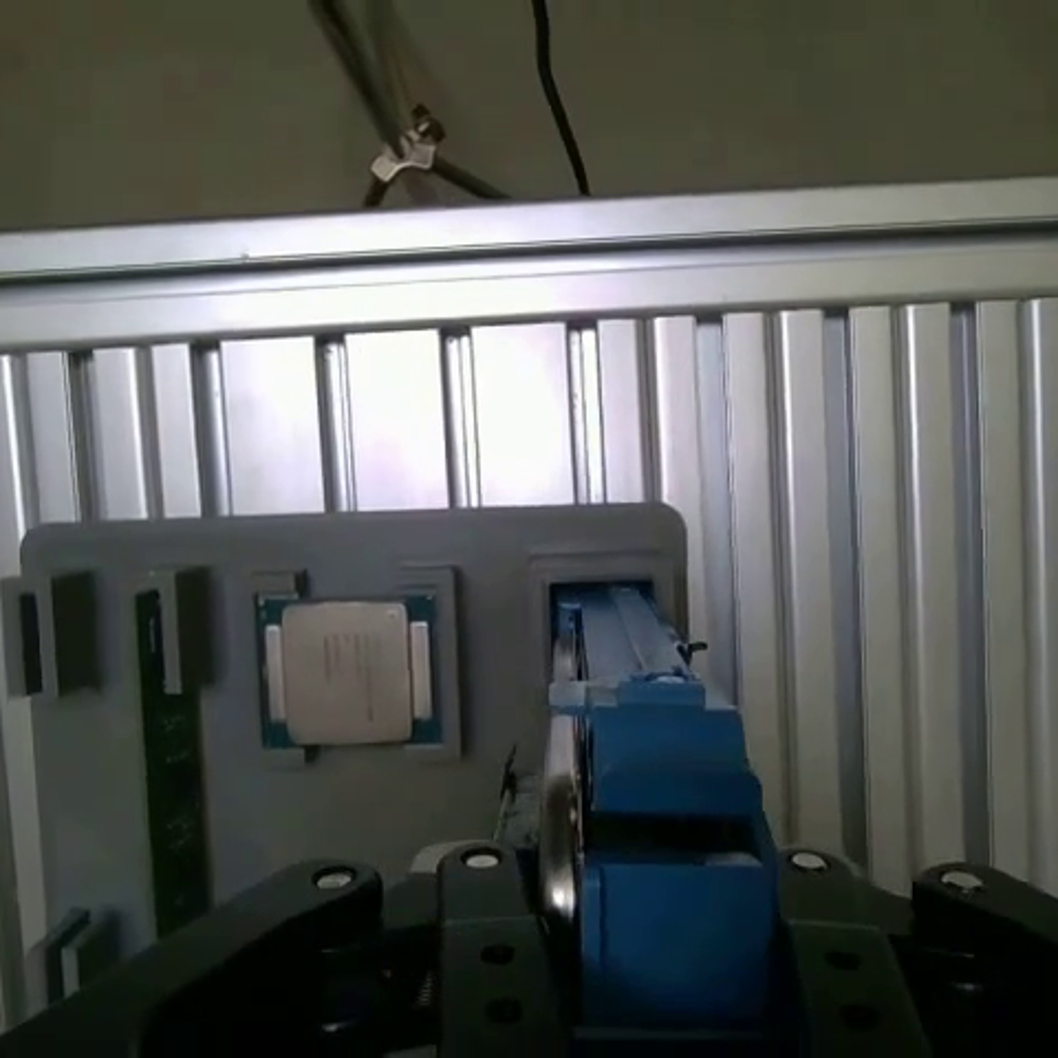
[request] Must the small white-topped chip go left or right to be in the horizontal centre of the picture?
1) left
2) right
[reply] 2)
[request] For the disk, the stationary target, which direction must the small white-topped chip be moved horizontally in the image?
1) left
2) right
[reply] 2)
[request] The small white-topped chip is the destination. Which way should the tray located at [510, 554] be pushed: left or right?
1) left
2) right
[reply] 1)
